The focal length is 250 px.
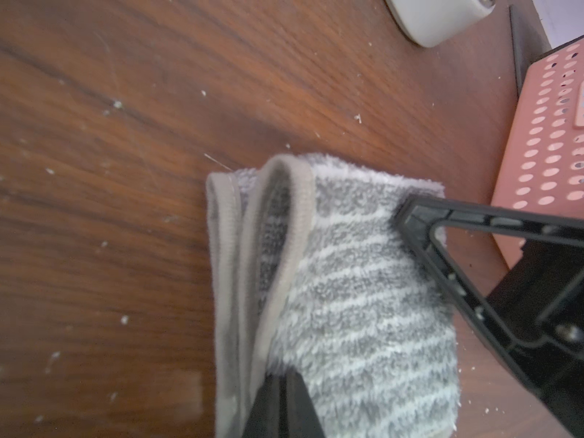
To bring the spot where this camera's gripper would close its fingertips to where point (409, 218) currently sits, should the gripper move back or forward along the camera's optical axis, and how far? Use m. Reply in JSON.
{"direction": "forward", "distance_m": 0.027}

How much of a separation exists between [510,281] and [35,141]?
0.19 meters

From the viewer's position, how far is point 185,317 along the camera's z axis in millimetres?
86

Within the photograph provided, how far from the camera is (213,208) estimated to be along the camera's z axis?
91mm

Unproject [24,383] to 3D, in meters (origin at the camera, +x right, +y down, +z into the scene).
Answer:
(-0.073, 0.041, 0.059)

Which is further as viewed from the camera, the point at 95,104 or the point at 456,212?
the point at 456,212

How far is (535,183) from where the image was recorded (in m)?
0.21

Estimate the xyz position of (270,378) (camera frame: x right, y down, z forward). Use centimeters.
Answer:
(-0.8, 5.3, 8.4)

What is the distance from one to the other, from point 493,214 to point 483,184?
0.524ft

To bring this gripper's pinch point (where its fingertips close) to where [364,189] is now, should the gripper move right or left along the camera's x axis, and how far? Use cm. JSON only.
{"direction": "right", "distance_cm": 3.7}

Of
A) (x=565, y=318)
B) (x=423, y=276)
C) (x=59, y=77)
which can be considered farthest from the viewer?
(x=423, y=276)

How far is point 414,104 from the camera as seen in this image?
186mm

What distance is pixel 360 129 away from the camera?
0.494 ft

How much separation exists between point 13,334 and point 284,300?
0.08 m

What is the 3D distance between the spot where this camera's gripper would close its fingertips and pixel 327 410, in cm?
2.4

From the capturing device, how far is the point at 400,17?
172 mm

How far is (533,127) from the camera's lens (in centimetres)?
25.2

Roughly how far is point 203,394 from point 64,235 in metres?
0.07

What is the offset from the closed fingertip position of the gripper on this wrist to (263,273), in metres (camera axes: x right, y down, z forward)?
(-0.006, -0.038, 0.000)

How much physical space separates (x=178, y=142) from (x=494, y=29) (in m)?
0.36

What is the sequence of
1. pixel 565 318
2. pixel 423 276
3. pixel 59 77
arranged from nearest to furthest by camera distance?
pixel 59 77
pixel 565 318
pixel 423 276

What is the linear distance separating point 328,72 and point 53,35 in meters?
0.12

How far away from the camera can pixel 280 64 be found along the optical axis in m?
0.12

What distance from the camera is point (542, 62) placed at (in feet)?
1.00

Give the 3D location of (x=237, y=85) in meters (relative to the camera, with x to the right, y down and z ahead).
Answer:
(-0.024, -0.053, 0.109)

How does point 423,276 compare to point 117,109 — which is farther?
point 423,276
